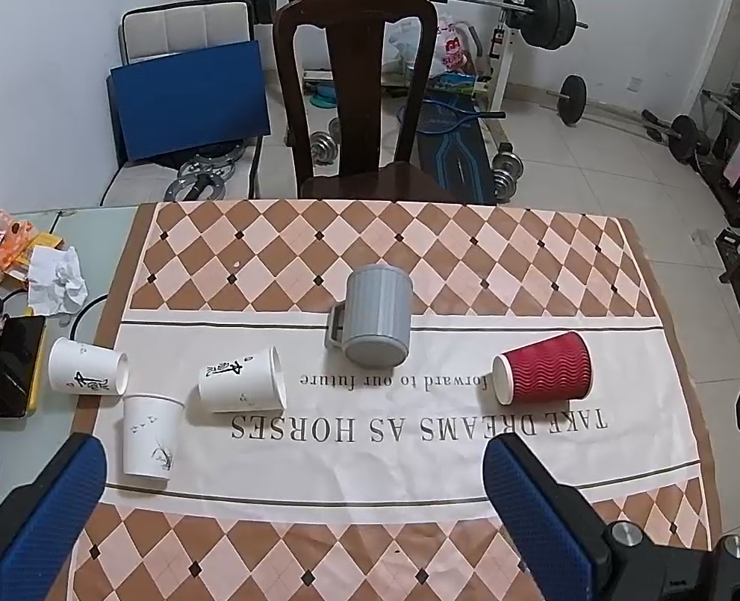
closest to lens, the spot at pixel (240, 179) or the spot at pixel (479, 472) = spot at pixel (479, 472)
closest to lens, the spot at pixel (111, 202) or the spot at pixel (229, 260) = spot at pixel (229, 260)
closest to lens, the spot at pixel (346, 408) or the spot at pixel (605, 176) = spot at pixel (346, 408)
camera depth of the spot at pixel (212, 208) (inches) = 28.7
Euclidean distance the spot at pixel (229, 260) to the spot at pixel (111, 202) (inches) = 29.1
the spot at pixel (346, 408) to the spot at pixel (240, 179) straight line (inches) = 35.1
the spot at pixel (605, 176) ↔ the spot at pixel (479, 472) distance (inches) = 88.0
